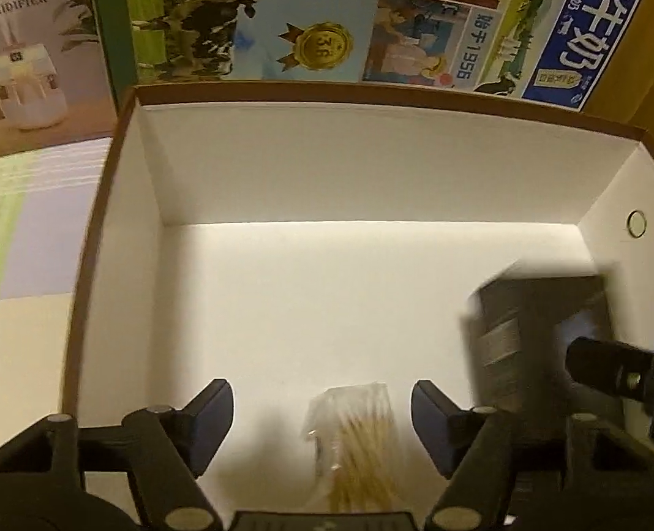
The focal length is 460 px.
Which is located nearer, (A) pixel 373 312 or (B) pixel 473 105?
(B) pixel 473 105

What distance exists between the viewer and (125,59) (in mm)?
291

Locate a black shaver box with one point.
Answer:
(544, 342)

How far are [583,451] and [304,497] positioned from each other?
18.6 cm

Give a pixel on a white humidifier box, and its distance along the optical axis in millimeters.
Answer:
(19, 54), 251 millimeters

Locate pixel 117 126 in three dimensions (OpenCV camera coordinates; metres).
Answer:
(-0.100, -0.068, 0.197)

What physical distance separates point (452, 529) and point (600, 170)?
12.85 inches

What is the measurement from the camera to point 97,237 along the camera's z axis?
6.51 inches

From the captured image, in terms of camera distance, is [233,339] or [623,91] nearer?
[233,339]

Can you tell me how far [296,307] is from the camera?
284mm

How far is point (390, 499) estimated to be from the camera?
214mm

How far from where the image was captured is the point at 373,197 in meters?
0.304

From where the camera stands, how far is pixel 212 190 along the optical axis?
0.280 metres

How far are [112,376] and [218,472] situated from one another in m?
0.090

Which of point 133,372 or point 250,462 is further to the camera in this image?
point 250,462

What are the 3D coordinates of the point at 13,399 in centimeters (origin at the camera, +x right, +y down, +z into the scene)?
(-19.2, 8.0, 22.2)

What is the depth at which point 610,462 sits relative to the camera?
7.4 cm

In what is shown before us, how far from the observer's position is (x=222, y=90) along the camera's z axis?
221mm

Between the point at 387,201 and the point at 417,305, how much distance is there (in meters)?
0.073
